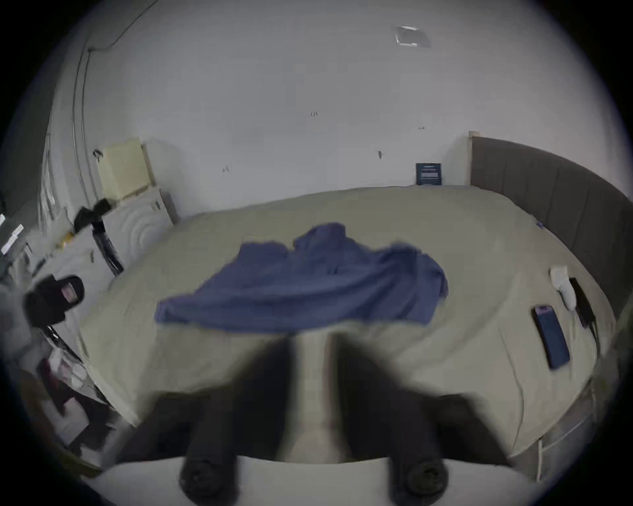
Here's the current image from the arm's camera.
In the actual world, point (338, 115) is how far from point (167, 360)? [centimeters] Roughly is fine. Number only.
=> 122
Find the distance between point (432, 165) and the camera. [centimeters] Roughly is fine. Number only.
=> 93
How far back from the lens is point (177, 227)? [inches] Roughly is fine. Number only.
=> 40
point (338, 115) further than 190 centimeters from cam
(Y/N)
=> N.
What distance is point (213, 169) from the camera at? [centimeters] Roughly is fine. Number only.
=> 108
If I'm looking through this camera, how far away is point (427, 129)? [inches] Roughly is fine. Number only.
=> 32
